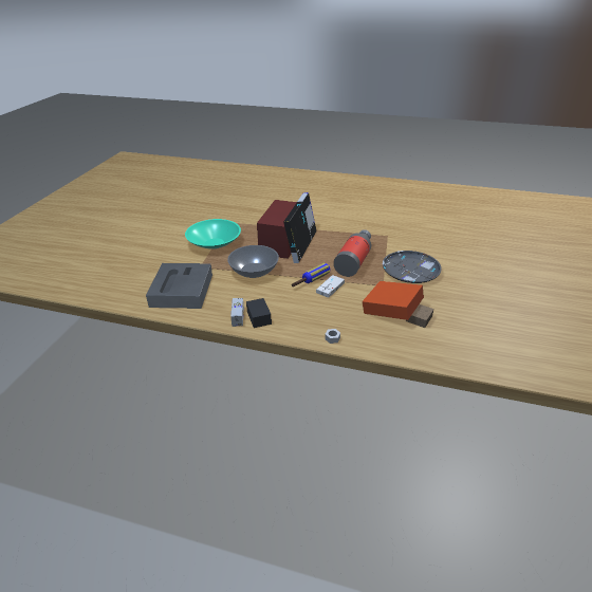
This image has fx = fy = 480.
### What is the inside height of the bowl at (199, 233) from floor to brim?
1.3 inches.

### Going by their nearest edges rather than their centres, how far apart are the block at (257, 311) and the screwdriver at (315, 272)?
3.3 inches.

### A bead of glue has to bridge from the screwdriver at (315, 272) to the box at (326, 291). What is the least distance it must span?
0.5 inches.

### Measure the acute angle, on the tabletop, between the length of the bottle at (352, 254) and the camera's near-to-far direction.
24 deg.

